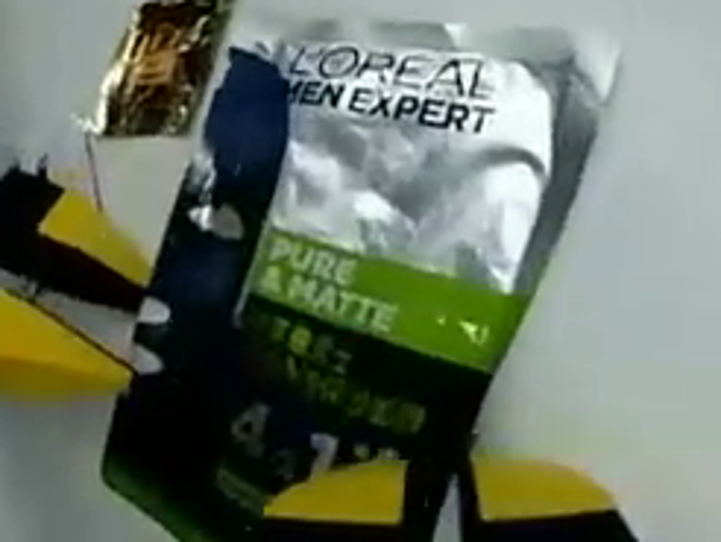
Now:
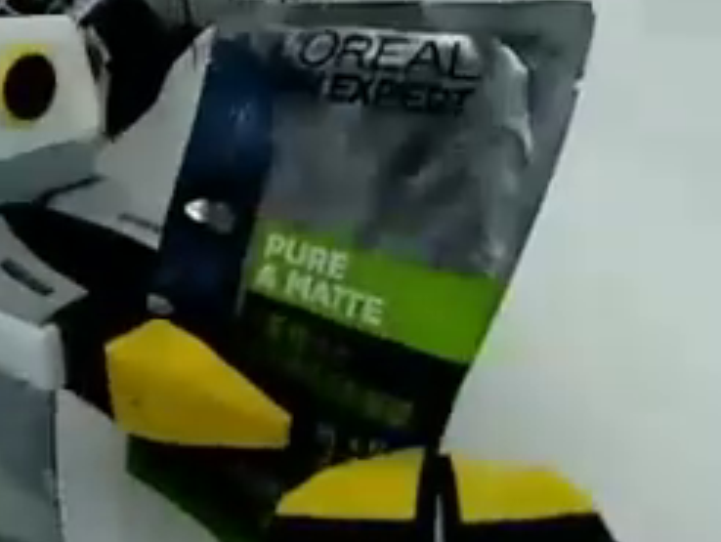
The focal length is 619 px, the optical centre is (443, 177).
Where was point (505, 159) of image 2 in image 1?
moved
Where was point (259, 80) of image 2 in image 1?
moved
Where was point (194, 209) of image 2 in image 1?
moved
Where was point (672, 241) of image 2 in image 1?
out of view
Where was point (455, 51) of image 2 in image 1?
moved
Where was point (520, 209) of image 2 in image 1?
moved
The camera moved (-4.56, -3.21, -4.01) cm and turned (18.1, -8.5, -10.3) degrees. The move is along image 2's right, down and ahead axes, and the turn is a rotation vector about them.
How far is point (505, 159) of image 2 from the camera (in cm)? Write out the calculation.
Match in image 1: it moved, so can't triangulate
Depth ≈ 12.4 cm
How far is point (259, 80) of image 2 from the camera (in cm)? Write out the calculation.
Match in image 1: it moved, so can't triangulate
Depth ≈ 15.6 cm
